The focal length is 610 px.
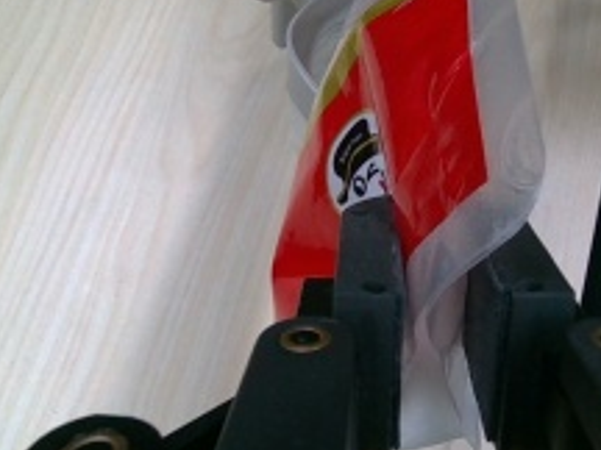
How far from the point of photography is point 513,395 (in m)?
0.084

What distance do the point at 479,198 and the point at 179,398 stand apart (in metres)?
0.279

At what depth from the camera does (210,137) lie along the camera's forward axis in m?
0.380

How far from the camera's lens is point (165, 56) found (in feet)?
1.303

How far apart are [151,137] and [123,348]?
0.126 meters

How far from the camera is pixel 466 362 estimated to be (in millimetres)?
105

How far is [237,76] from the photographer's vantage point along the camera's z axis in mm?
392

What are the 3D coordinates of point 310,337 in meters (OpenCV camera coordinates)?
(0.002, 0.015, 0.080)

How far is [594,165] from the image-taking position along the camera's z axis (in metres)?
0.369

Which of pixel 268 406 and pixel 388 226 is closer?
pixel 268 406

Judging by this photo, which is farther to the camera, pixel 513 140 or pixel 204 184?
pixel 204 184

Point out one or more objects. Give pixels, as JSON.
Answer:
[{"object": "film", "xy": [427, 126]}]

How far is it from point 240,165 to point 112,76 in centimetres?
9.8

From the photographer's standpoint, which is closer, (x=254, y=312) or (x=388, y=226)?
(x=388, y=226)

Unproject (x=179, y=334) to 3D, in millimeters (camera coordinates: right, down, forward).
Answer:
(-65, 61, 346)

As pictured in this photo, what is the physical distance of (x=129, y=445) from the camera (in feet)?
0.209

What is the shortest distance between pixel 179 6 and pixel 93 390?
0.791 feet

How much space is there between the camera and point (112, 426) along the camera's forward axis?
0.067 m
